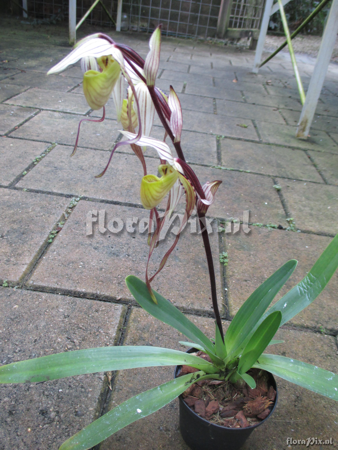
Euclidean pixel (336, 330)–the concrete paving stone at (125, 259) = 14.6 inches
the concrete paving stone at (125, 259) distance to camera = 31.6 inches
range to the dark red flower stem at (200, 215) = 18.4 inches
